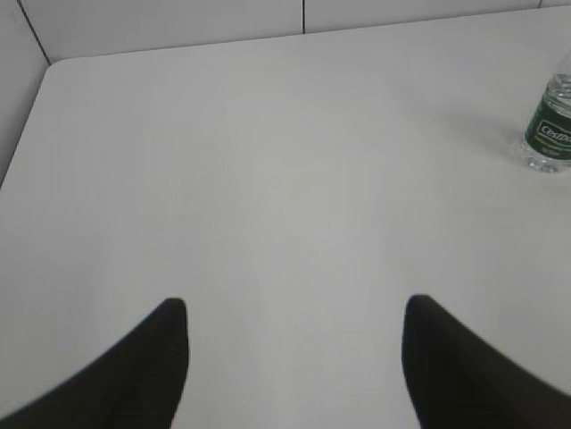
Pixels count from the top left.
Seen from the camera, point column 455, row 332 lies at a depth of 4 inches.
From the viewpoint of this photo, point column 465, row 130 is 20 inches away.
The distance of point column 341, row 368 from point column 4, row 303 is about 12 inches.
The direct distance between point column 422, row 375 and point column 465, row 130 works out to 18 inches.
